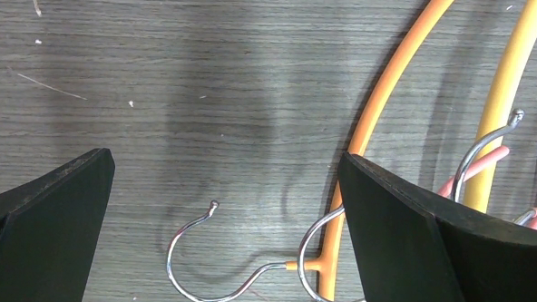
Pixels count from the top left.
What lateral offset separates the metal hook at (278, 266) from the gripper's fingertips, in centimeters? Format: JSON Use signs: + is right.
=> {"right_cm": 2.8}
